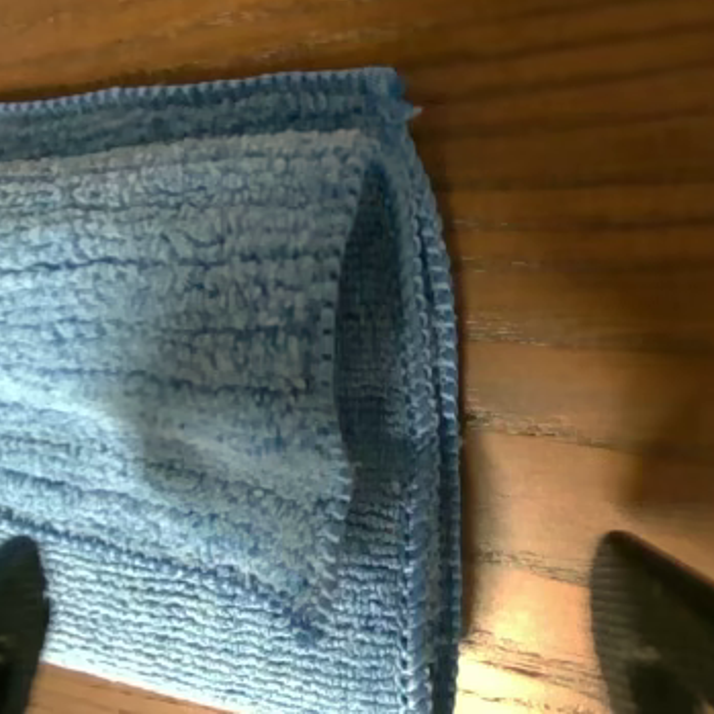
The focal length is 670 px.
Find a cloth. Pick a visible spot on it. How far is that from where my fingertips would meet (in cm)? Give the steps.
Where the fingertips would meet: pixel (307, 586), depth ≈ 9.5 cm
Cloth: pixel (62, 322), depth ≈ 11.1 cm
Forward = object depth − fingertip depth = 11.1 − 9.5 = 1.6 cm
Right of the fingertips ≈ -4.1 cm
Down from the fingertips ≈ -3.8 cm
Total distance = √(forward² + right² + down²) = √(1.6² + (-4.1)² + (-3.8)²) = 5.8 cm
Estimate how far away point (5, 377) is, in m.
0.122
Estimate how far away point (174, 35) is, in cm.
11.7
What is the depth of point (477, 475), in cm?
11.3
